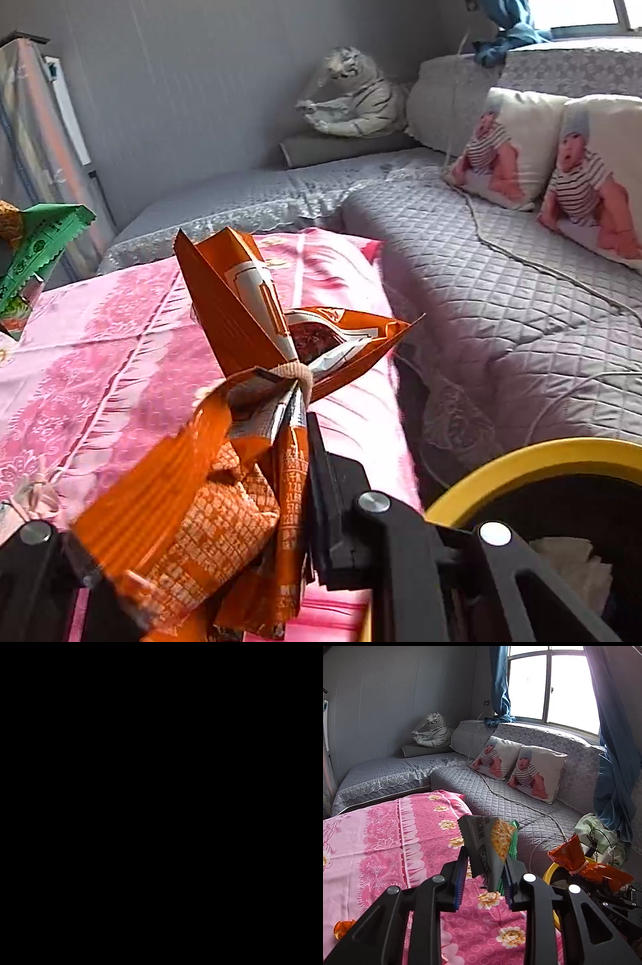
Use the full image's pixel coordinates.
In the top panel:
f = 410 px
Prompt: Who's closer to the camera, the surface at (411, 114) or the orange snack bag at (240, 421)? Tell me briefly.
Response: The orange snack bag at (240, 421), I think.

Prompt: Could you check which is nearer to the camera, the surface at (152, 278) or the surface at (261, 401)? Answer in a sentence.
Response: That would be the surface at (261, 401).

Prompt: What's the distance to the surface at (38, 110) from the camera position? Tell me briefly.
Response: 54.6 inches.

